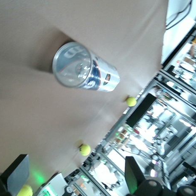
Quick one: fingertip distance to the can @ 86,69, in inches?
Approximately 7.0 in.

